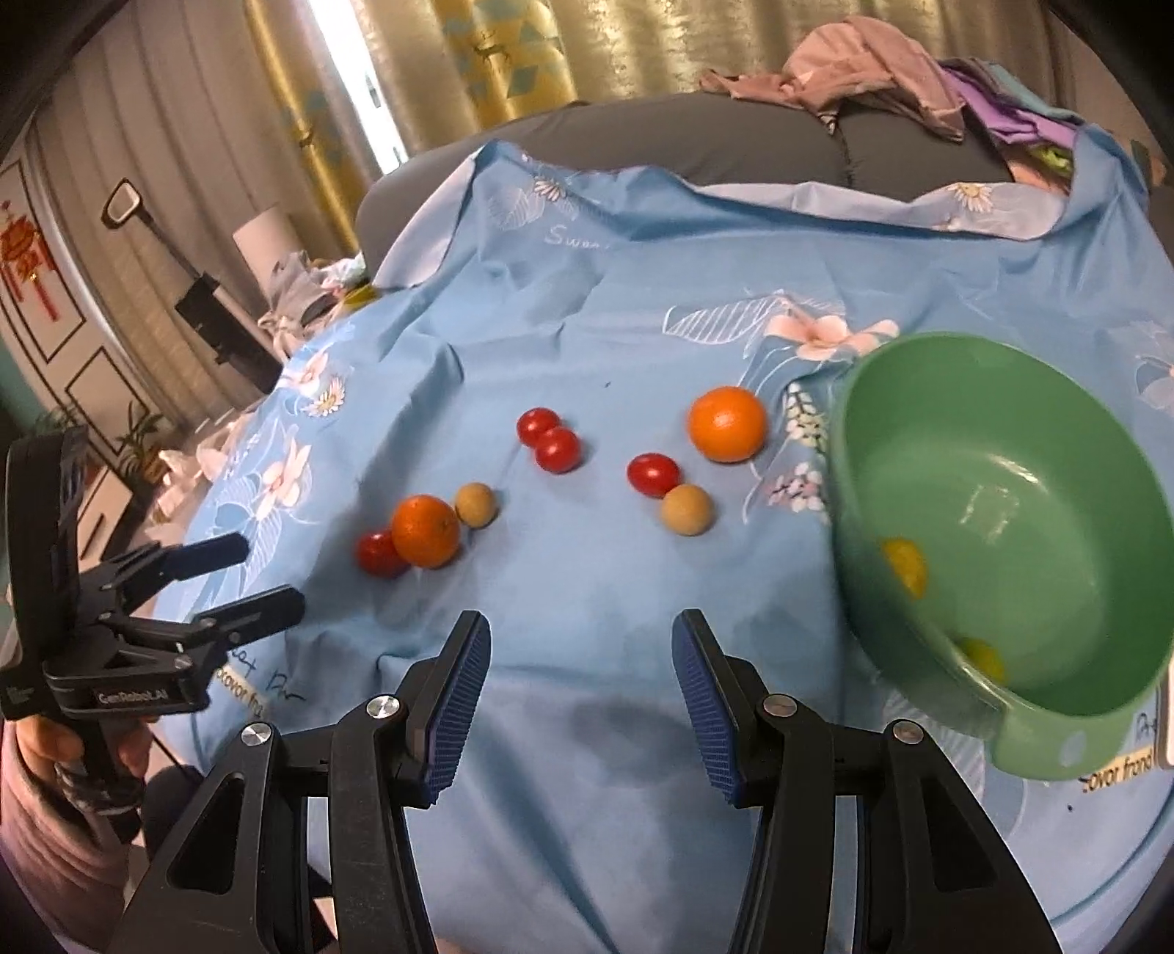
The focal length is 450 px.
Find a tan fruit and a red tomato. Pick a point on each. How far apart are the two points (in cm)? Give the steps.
Tan fruit: at (687, 508), depth ≈ 21.9 cm
Red tomato: at (654, 475), depth ≈ 23.9 cm
Gap in the image plane ≈ 2.2 cm
Depth gap = 23.9 − 21.9 = 2.0 cm
Straight-line distance = √(gap in the image plane² + depth gap²) = √(2.2² + 2.0²) = 3.0 cm
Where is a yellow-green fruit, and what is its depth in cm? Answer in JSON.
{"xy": [902, 555], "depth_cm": 15.5}
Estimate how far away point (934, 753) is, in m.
0.05
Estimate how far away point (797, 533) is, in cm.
18.4
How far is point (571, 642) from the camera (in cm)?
20.9
